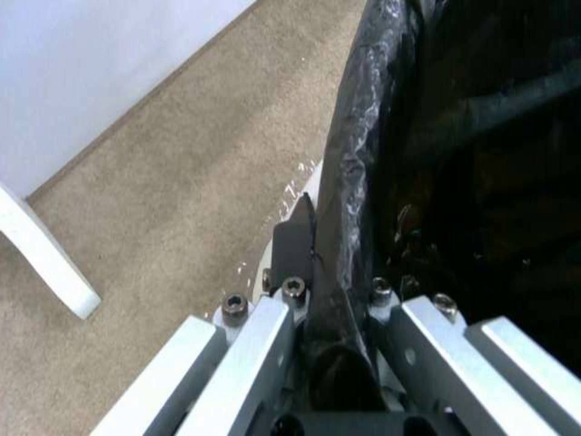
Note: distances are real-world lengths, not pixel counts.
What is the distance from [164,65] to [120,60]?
0.07m

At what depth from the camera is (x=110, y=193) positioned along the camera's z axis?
1.306 ft

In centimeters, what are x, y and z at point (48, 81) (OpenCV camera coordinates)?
(-25.4, -10.8, 30.8)

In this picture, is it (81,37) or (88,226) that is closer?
(81,37)

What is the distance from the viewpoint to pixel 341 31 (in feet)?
1.91

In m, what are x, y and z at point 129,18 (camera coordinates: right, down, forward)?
(-0.191, -0.178, 0.349)

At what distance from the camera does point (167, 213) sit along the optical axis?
40.4cm

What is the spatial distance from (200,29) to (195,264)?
0.899 feet

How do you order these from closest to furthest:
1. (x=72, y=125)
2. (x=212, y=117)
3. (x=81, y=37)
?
(x=81, y=37)
(x=72, y=125)
(x=212, y=117)

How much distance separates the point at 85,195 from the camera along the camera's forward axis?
1.283 feet

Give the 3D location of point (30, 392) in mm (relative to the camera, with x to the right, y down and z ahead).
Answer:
(-276, 139, 311)

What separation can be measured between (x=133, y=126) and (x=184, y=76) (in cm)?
10.4

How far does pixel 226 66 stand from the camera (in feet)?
1.66

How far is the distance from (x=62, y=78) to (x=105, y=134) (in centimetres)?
10.0

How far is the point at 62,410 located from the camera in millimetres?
311

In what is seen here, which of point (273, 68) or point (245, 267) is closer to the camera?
point (245, 267)

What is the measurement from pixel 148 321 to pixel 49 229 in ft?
0.52

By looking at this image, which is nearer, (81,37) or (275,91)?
(81,37)

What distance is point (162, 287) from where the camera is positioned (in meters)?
0.37

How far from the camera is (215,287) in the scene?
15.09 inches

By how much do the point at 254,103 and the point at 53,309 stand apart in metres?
0.35

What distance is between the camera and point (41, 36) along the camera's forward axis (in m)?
0.28

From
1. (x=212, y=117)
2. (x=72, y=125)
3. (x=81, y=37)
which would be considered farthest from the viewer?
(x=212, y=117)
